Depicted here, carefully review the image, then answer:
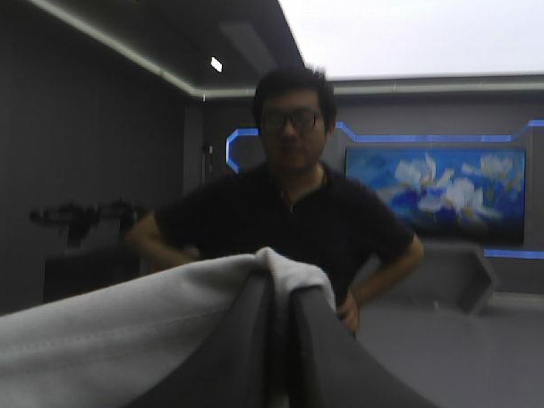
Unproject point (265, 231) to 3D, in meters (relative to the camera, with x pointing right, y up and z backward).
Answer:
(-0.018, -0.074, -1.198)

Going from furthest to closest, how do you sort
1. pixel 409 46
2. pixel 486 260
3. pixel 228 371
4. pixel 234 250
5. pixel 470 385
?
pixel 486 260 > pixel 409 46 > pixel 470 385 > pixel 234 250 > pixel 228 371

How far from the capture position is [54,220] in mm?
2776

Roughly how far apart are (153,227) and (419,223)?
160.13 inches

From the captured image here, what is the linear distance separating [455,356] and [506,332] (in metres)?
0.854

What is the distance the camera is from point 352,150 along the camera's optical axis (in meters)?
4.975

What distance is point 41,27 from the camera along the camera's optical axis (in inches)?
130.68

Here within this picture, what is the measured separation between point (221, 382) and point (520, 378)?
3.507m

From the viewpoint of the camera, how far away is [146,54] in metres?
4.097

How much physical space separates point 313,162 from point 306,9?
2.332 meters

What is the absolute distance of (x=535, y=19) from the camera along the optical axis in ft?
10.590

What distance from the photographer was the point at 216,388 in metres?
0.068

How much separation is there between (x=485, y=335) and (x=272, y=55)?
3.050 metres

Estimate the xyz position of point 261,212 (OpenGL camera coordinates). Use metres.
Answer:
(-0.028, -0.023, -1.209)

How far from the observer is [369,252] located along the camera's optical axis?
1.252 m

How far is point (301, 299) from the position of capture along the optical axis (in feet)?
0.330

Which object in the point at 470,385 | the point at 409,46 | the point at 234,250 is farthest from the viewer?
the point at 409,46

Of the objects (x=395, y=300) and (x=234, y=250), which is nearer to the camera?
(x=234, y=250)

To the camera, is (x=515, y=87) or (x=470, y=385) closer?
(x=470, y=385)

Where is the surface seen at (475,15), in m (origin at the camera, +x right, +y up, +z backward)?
(1.483, 1.374, -3.189)

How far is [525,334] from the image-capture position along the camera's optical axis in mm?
3839

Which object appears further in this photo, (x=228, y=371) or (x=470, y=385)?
(x=470, y=385)

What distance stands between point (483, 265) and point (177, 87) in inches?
147.12
